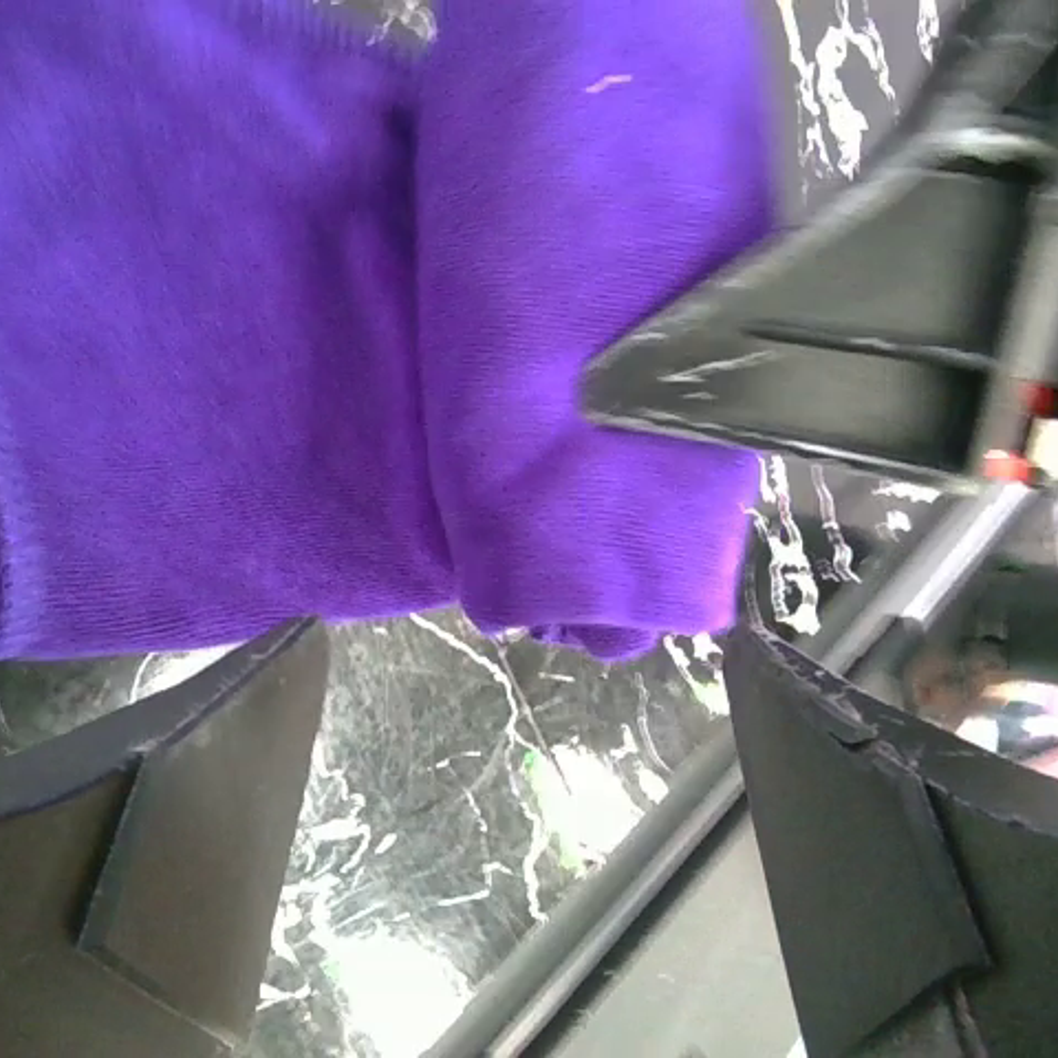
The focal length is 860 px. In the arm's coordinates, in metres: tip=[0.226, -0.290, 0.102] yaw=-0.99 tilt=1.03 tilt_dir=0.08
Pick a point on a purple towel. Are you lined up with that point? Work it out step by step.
Purple towel: at (247, 406)
Where the gripper would land, going straight down: (316, 606)
Gap right in the picture ≈ -0.016 m
Gap up in the picture ≈ 0.049 m
Picture right, in the arm's axes = (cos(yaw), sin(yaw)) = (cos(-0.99), sin(-0.99)) = (0.549, -0.836)
Picture up, in the arm's axes = (-sin(yaw), cos(yaw)) = (0.836, 0.549)
Move = gap right × picture right + gap up × picture up = -0.016 × (0.549, -0.836) + 0.049 × (0.836, 0.549) = (0.032, 0.040) m
Goal = tip + move = (0.226, -0.290) + (0.032, 0.040) = (0.258, -0.250) m
Length of the move = √(0.032² + 0.040²) = 0.051 m
Lined up (within 0.02 m)? 0.051 ≥ 0.02, so no
